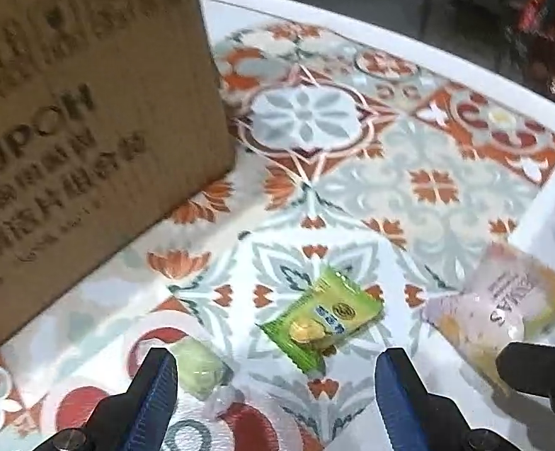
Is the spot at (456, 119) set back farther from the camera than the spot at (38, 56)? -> Yes
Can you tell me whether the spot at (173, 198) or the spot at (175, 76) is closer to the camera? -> spot at (175, 76)
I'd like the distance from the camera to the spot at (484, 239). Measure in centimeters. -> 20.1
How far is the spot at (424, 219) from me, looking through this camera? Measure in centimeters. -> 21.2
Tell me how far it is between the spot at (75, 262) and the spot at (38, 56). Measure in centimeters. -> 10.5
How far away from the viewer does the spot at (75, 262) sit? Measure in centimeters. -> 19.9
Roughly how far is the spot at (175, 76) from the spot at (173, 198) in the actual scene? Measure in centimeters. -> 6.9
